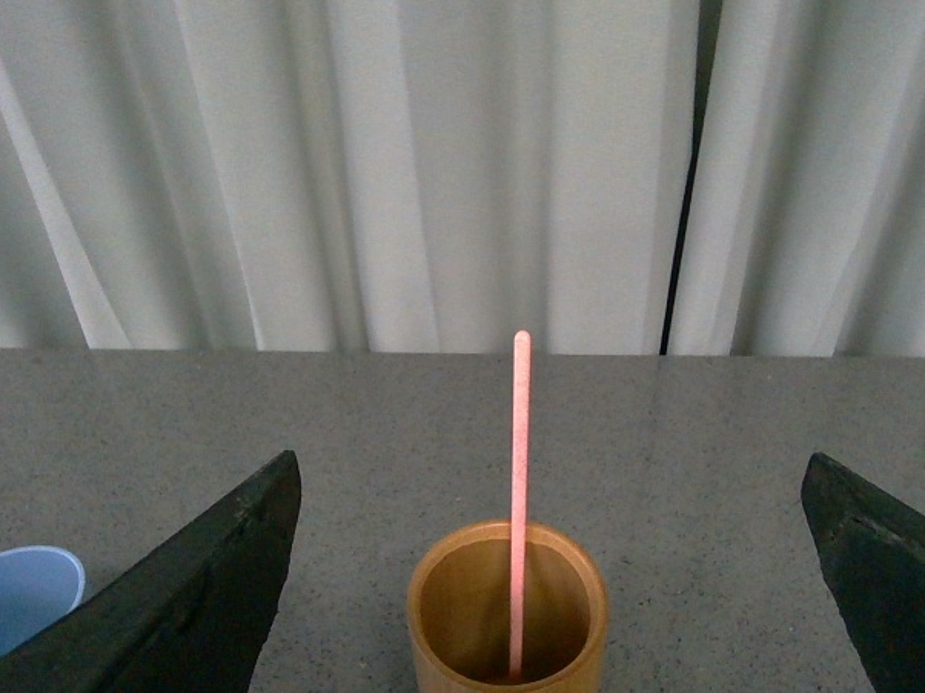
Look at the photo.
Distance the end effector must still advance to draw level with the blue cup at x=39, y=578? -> Something like 119 mm.
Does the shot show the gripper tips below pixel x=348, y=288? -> Yes.
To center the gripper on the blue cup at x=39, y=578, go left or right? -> left
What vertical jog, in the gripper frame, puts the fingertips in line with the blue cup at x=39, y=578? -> Move 182 mm down.
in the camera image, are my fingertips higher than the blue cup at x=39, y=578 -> Yes.
